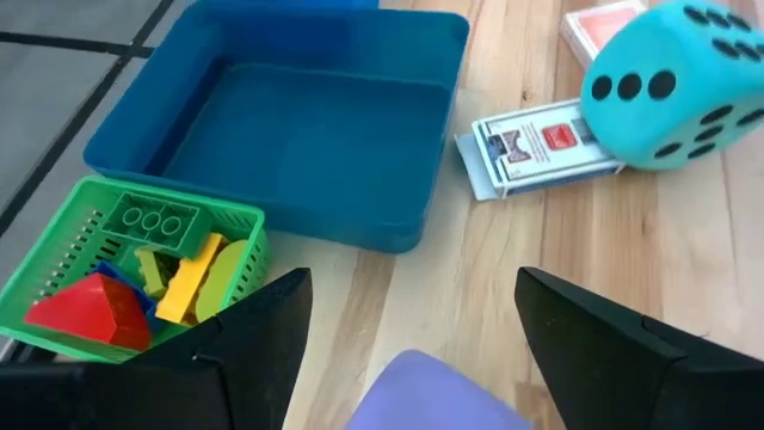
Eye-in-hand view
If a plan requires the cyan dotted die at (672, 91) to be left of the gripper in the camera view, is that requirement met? no
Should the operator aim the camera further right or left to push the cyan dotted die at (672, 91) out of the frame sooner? left
